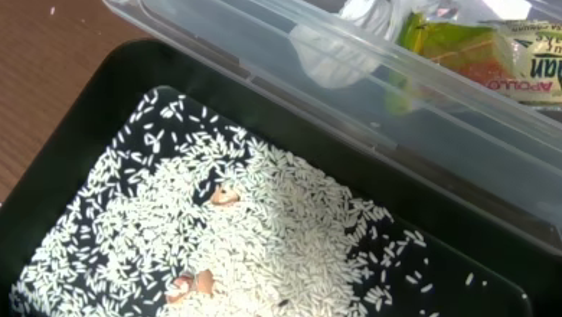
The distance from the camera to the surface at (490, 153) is 212 millimeters.
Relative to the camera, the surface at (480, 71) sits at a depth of 270 millimeters.
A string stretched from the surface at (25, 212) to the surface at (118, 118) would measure 77 millimeters.
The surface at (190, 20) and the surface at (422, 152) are 150 millimeters apart.
